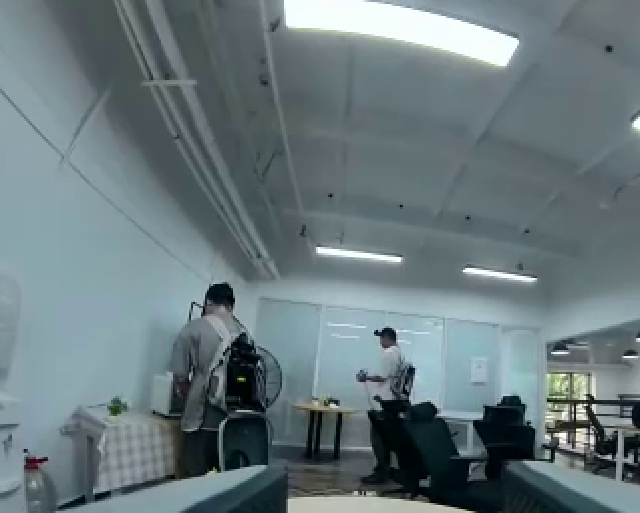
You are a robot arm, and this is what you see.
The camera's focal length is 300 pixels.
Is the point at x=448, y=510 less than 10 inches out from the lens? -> no
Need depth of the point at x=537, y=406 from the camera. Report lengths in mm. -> 3997 millimeters
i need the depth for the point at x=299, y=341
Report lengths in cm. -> 481.9 centimeters
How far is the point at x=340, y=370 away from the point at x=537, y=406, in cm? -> 371.8 centimeters
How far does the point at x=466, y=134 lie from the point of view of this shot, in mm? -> 2978 millimeters
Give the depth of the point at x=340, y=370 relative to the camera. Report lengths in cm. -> 458.0 centimeters
